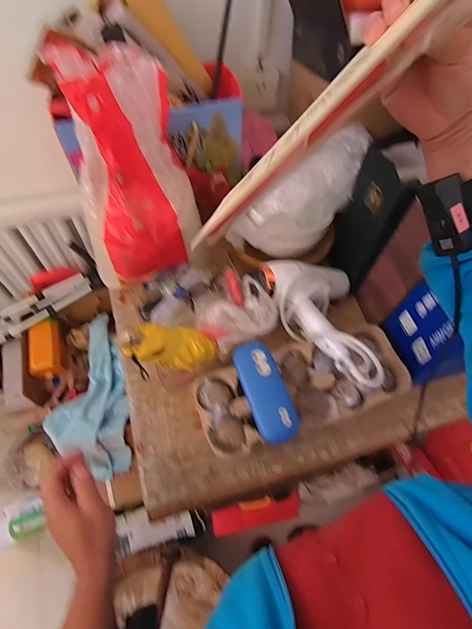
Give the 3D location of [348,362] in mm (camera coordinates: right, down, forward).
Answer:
(180, 77, 559)

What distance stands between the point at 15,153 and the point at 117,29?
42.8 centimetres

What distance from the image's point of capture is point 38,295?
1036 mm

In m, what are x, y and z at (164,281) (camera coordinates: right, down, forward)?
(-0.134, -0.062, 0.653)

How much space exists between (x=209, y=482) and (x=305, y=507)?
0.589m

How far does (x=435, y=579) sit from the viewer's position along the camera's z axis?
230 millimetres

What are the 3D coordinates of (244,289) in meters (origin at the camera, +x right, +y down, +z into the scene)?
(0.015, -0.045, 0.643)

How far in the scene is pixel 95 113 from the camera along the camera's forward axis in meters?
0.447

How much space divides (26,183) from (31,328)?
42.5 cm

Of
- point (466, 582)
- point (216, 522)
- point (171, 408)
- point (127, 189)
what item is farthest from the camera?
point (216, 522)

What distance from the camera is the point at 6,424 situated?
117.3cm

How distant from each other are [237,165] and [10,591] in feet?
5.450

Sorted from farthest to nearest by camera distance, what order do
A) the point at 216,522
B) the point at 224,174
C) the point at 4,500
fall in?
the point at 4,500 > the point at 216,522 > the point at 224,174

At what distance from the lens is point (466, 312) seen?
1.195ft

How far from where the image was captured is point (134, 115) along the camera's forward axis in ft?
1.566

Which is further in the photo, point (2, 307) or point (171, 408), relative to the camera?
point (2, 307)

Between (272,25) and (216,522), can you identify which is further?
(216,522)

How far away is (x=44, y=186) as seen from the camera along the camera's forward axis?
2.881 ft

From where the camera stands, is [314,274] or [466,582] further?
[314,274]

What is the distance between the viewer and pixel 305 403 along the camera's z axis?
583mm

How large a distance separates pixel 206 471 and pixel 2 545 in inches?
42.17

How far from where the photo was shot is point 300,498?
1.032 meters

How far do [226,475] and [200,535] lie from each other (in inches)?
30.30
